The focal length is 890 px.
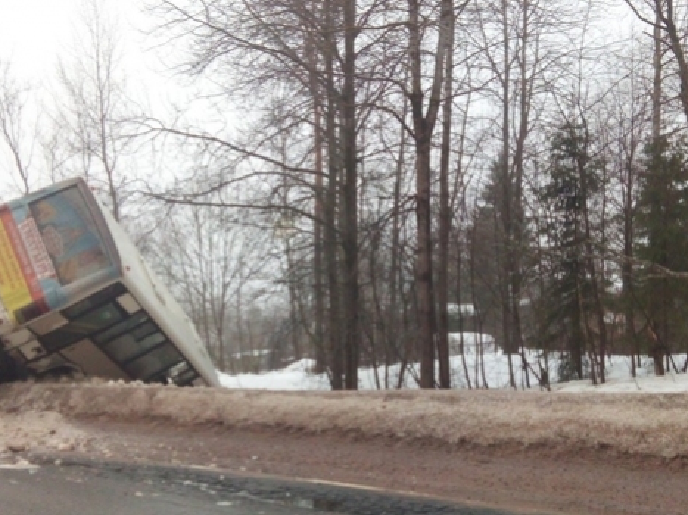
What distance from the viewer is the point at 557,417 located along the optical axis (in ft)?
27.5

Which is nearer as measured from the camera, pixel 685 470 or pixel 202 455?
pixel 685 470

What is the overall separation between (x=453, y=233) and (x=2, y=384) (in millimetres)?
13059

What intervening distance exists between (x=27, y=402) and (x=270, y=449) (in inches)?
188

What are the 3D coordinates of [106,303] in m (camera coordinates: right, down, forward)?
(-3.27, 0.64, 12.19)

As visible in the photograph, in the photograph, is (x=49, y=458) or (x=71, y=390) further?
(x=71, y=390)

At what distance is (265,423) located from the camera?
9874 millimetres

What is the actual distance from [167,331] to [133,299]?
1134mm

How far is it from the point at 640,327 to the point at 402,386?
5917 millimetres

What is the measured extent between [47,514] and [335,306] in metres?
14.0

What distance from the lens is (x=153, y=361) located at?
45.1 ft

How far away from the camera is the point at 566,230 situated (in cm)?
2045

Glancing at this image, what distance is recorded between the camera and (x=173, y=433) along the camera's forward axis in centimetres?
1020

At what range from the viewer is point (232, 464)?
8476 millimetres

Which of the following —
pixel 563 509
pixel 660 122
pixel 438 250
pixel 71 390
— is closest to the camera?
pixel 563 509

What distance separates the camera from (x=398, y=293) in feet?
79.3

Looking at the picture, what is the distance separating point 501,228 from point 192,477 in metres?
14.5

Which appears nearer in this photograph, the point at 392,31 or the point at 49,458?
the point at 49,458

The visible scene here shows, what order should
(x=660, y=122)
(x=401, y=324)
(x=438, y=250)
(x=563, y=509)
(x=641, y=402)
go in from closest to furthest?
1. (x=563, y=509)
2. (x=641, y=402)
3. (x=660, y=122)
4. (x=438, y=250)
5. (x=401, y=324)

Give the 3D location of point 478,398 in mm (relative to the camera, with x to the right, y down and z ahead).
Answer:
(1401, 1471, 9383)

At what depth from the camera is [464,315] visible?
92.9 ft

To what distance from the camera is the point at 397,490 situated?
715cm

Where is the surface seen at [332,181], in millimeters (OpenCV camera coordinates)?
(-251, -1609, 18909)
